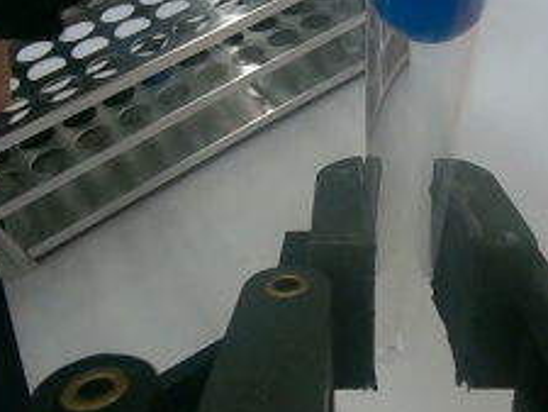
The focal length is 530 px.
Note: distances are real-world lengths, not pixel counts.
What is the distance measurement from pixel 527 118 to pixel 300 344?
10.17 inches

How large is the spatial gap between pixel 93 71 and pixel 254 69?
78 millimetres

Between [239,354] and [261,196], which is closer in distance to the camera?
[239,354]

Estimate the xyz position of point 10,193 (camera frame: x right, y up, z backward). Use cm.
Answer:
(-11.7, 0.5, -26.2)

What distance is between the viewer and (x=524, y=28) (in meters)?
0.326

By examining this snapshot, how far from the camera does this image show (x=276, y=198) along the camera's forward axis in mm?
280

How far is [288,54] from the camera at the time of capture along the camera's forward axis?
0.966 feet

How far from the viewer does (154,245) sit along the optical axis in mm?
281

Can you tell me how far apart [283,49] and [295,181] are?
0.073 m

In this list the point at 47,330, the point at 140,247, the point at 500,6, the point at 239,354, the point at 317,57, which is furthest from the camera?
the point at 500,6

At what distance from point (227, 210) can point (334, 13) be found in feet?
0.421

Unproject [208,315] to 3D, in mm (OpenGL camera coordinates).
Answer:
(-28, -49, -243)

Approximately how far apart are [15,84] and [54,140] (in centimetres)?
3.0

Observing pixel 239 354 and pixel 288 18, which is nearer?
pixel 239 354

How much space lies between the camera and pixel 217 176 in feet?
0.995

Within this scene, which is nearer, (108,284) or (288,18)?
(108,284)

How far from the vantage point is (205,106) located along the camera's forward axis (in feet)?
0.939

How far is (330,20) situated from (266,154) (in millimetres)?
85

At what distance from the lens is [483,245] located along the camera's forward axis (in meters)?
0.071

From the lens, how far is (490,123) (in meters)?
0.276

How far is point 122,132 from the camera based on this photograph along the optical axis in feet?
0.910

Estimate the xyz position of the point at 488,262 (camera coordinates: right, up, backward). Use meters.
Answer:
(0.031, -0.008, -0.072)

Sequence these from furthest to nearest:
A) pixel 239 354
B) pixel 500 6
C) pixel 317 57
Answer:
1. pixel 500 6
2. pixel 317 57
3. pixel 239 354
